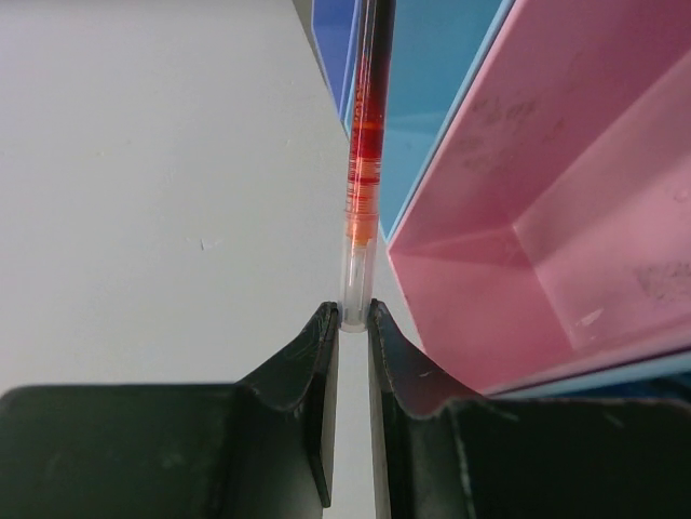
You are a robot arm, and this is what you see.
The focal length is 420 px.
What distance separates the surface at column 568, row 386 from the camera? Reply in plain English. Seen from the camera, the surface at column 568, row 386 lies at a depth of 99 millimeters.
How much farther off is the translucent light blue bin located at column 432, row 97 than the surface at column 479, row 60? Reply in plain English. The distance from the camera to the translucent light blue bin located at column 432, row 97 minus the distance to the surface at column 479, row 60 comes out to 116 millimeters.
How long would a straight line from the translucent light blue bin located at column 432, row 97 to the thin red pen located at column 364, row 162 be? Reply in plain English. A straight line from the translucent light blue bin located at column 432, row 97 to the thin red pen located at column 364, row 162 would be 111 millimeters long.
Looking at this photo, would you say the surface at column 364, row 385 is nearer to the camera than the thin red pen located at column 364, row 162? No
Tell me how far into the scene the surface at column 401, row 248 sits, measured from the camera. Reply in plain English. The surface at column 401, row 248 lies at roughly 192 millimeters from the camera.
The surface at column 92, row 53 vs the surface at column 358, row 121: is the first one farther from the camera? Yes
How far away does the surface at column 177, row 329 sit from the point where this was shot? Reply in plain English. Along the camera's viewing axis, the surface at column 177, row 329 is 365 millimeters out.
